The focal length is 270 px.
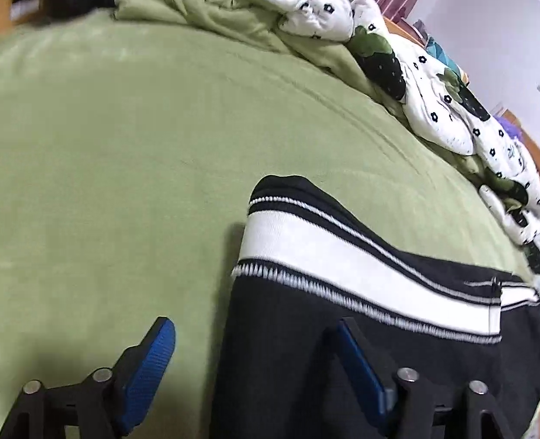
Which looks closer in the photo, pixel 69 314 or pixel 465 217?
pixel 69 314

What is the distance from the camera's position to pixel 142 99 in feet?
0.759

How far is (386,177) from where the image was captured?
328 mm

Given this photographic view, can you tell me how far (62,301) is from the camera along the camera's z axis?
3.87 inches

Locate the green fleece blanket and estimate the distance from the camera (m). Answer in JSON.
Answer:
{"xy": [86, 210], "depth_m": 0.135}

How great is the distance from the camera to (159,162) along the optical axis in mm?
184

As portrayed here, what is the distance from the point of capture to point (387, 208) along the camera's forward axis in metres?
0.276

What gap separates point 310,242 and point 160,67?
0.318m

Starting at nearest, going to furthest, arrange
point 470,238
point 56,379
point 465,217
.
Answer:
point 56,379 → point 470,238 → point 465,217

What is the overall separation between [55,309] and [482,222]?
0.736 meters

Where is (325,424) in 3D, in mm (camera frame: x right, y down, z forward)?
(25, 85, 86)

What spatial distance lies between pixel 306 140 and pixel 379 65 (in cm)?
46.1

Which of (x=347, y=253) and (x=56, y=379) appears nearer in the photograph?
(x=56, y=379)

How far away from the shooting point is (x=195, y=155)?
0.204 m

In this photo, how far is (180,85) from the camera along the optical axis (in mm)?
276

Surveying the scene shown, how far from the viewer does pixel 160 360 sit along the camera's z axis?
84 millimetres

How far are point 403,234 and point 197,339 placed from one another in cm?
23.3

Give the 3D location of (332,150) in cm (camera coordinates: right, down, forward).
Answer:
(7.5, -8.3, 30.6)

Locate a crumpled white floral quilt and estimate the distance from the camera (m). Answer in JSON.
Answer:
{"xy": [433, 94], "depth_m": 0.582}
